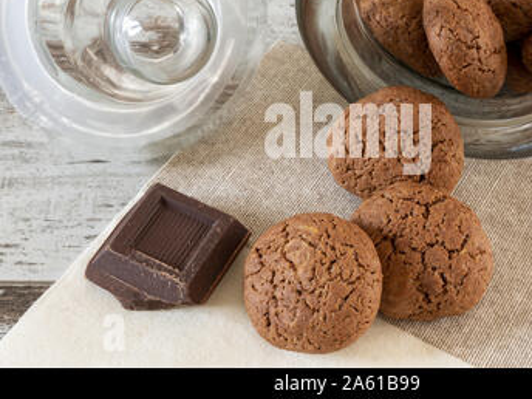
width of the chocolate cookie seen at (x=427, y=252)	44 millimeters
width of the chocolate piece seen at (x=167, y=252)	37 millimeters
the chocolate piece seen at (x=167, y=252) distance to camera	373 millimeters
